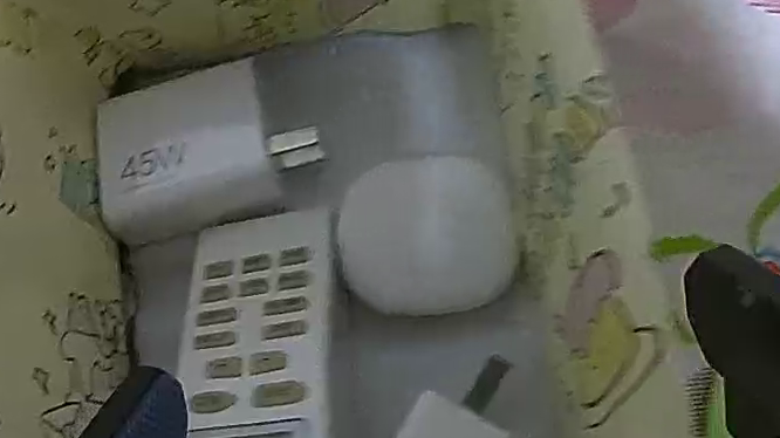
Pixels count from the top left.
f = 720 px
In which direction, left or right, would the cartoon-print fabric bin near (580, 165) travel across the frame if it were brought toward the middle? Return JSON. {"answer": "left"}
Which side of the image, left or right, is nearer to the cartoon-print fabric bin near (580, 165)? Return JSON. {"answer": "right"}
